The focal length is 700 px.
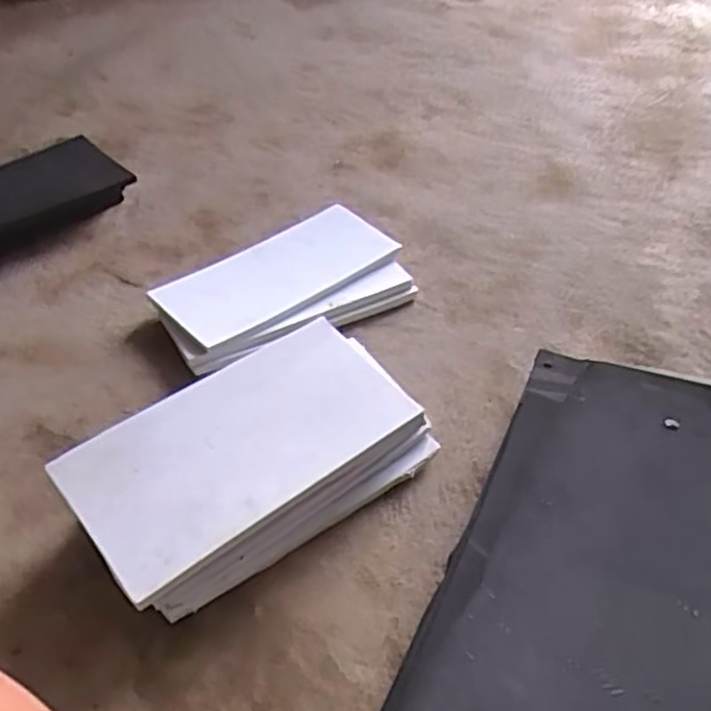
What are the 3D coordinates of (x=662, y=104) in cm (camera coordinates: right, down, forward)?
(55.1, -45.0, 125.0)

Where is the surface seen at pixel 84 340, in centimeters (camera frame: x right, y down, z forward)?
(-29.7, -1.7, 76.5)

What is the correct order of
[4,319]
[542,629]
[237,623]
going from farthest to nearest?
[4,319]
[237,623]
[542,629]

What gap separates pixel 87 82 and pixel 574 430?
3.432ft

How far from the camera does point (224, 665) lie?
1.767 feet

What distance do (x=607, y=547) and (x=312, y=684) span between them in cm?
25.3

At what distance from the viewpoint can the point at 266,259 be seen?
83.0cm

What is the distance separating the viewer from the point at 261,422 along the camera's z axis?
60.2 centimetres

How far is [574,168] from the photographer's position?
105.1 centimetres

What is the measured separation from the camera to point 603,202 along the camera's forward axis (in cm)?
100.7

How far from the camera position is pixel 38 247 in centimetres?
85.8

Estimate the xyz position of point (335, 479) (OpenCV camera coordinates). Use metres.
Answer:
(-0.017, 0.104, 0.586)

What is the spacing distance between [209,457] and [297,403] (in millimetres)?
88

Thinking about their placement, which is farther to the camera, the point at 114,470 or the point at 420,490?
the point at 420,490

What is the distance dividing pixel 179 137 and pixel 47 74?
15.79 inches

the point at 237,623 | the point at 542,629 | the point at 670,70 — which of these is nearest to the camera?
the point at 542,629

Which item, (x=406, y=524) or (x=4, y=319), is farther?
(x=4, y=319)

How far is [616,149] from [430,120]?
0.995 ft

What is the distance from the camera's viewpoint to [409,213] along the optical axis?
972mm

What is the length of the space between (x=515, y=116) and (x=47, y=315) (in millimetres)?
819

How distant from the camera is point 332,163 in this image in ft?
3.468

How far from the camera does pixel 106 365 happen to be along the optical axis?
0.740 meters

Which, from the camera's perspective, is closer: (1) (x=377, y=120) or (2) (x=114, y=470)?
(2) (x=114, y=470)
